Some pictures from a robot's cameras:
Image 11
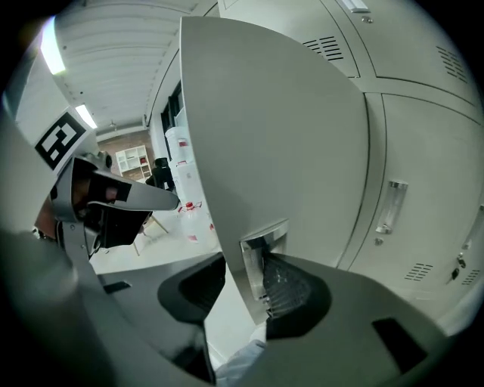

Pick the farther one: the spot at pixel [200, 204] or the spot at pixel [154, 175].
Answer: the spot at pixel [154, 175]
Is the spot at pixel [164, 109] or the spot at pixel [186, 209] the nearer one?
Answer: That's the spot at pixel [186, 209].
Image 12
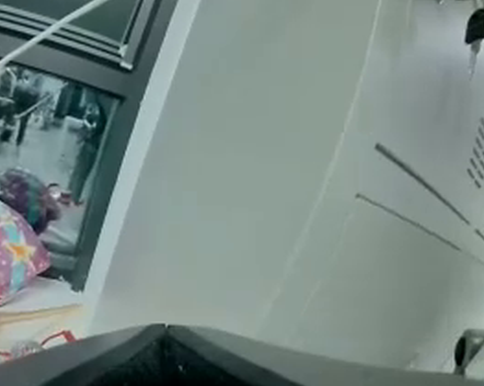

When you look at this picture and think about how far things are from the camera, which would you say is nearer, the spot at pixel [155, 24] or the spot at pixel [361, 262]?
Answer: The spot at pixel [361, 262] is the nearer one.
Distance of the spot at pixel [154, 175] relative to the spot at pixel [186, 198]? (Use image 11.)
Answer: Straight line: 1.25 meters.
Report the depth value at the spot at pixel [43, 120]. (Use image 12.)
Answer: 0.78 meters, roughly.
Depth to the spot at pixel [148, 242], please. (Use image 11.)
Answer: Maybe 1.27 meters.
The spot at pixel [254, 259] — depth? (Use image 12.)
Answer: I'd say 0.19 meters.
